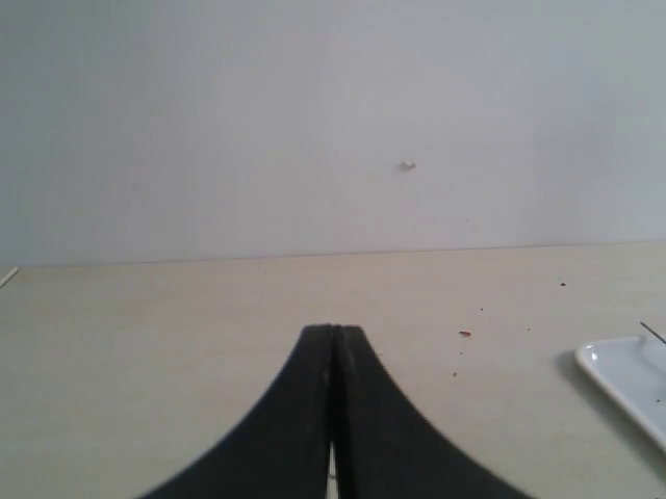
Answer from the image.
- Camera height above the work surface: 30 centimetres
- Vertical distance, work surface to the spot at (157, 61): 26 centimetres
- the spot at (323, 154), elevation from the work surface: 14 centimetres
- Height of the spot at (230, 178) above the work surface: 12 centimetres
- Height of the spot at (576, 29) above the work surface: 28 centimetres
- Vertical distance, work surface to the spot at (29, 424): 0 centimetres
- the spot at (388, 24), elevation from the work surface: 29 centimetres
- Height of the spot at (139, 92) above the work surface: 22 centimetres
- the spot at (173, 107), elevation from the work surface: 21 centimetres
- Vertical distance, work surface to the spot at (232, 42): 28 centimetres
